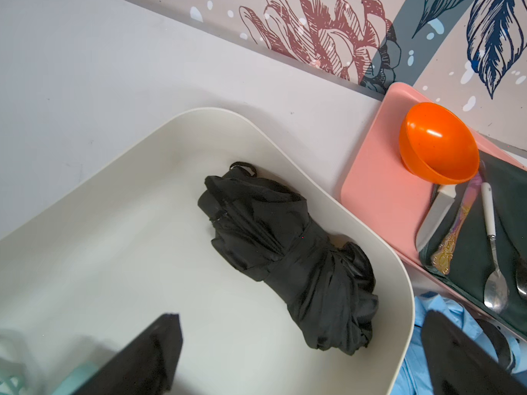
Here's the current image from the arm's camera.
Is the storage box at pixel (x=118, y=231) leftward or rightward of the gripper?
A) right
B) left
B)
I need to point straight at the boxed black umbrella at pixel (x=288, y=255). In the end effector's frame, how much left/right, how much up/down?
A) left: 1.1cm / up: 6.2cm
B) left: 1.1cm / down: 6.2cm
B)
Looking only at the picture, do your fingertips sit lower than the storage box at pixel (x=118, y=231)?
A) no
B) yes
B)
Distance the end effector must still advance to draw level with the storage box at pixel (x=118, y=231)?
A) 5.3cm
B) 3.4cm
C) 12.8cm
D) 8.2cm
C)
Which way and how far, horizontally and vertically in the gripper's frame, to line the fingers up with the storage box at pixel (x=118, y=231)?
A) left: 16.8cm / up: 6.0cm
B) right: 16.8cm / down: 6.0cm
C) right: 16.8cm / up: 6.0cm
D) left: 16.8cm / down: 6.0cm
D)
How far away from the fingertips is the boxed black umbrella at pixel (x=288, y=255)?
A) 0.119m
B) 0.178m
A)
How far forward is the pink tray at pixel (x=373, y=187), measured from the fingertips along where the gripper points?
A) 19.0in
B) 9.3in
B)
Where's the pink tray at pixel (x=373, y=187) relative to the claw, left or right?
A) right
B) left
A)
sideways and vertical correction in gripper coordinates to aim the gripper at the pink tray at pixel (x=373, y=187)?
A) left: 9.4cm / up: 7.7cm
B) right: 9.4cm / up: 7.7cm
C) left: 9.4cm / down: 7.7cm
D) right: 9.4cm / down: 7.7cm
D)
